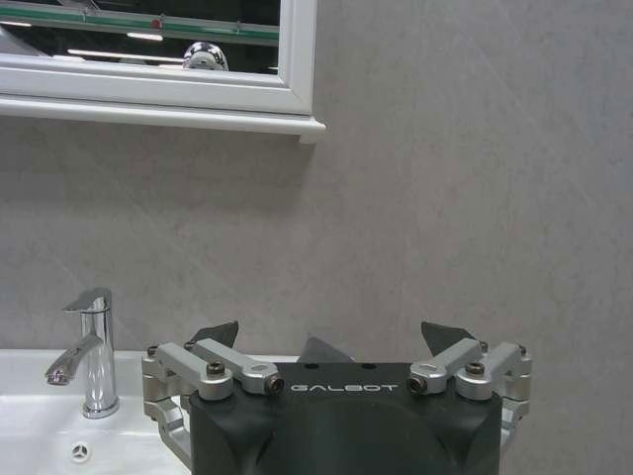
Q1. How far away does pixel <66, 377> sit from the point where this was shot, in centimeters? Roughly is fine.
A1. 47 centimeters

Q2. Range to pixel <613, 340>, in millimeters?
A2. 725 millimeters

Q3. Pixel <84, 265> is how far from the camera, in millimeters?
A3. 637 millimeters

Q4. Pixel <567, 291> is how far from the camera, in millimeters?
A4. 707 millimeters

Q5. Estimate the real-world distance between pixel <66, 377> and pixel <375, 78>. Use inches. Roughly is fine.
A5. 24 inches

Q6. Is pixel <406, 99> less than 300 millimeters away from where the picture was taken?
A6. no

